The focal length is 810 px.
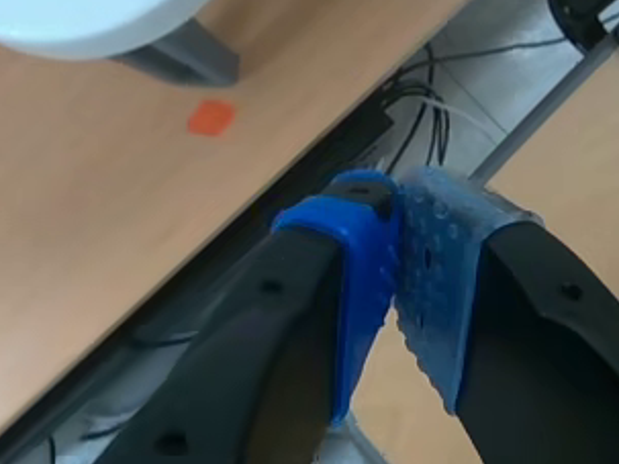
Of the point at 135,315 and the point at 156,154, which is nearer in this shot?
the point at 156,154

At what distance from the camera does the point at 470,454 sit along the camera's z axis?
0.431m

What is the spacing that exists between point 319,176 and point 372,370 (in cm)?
20.7

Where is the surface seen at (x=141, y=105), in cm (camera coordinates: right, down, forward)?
(-9.4, -7.1, 44.9)

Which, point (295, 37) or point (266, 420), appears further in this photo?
point (295, 37)

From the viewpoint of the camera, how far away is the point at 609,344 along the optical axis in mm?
82

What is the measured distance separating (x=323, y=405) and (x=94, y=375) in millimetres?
560

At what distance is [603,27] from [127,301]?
34.1cm

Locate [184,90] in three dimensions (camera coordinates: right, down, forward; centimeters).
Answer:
(-6.9, -7.9, 44.6)

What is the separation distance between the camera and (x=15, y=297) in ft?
1.525

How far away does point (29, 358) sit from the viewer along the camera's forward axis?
1.533ft

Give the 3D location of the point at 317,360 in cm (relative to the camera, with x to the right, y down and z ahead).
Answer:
(0.1, 1.6, 10.0)

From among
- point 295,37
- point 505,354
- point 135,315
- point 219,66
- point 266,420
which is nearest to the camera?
point 266,420

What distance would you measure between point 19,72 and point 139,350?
26.3 centimetres

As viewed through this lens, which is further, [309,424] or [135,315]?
[135,315]

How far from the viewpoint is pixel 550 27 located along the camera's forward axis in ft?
3.379

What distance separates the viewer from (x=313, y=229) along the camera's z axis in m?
0.108

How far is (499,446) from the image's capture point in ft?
0.337

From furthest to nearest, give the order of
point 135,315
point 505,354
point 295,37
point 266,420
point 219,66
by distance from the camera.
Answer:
1. point 135,315
2. point 295,37
3. point 219,66
4. point 505,354
5. point 266,420

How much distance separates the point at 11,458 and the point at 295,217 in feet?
2.074

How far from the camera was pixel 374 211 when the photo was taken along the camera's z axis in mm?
118

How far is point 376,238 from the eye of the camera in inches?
4.66

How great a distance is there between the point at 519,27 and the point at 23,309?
0.785m
